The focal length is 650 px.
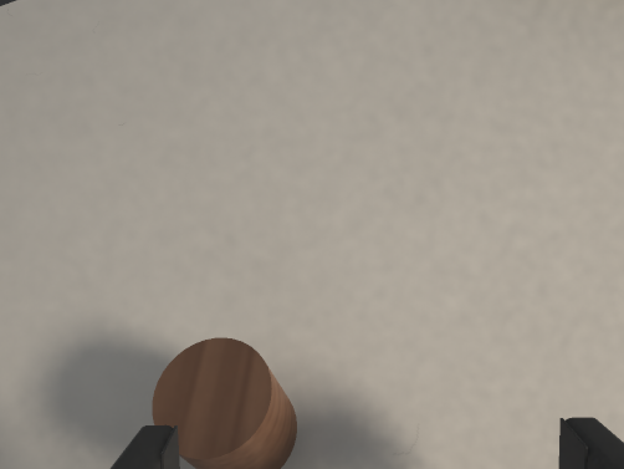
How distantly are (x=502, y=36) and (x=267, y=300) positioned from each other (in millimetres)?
154

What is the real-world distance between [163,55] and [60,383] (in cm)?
16.9

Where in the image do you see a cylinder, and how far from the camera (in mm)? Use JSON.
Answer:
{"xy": [226, 412], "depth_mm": 175}

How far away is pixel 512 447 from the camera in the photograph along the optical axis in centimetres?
18.6

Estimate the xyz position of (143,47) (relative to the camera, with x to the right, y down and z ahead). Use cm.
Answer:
(-8.5, -9.4, 32.6)

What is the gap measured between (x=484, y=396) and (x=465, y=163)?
0.296 ft

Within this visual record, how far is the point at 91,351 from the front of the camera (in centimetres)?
23.2

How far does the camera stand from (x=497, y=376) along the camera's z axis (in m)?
0.198

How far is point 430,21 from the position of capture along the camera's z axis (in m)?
0.293

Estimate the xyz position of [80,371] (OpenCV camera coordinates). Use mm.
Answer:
(-81, 48, 228)

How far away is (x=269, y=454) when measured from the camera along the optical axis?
0.184 meters

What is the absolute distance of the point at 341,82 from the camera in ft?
0.928

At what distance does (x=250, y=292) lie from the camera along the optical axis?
0.232m

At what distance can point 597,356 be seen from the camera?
0.640ft
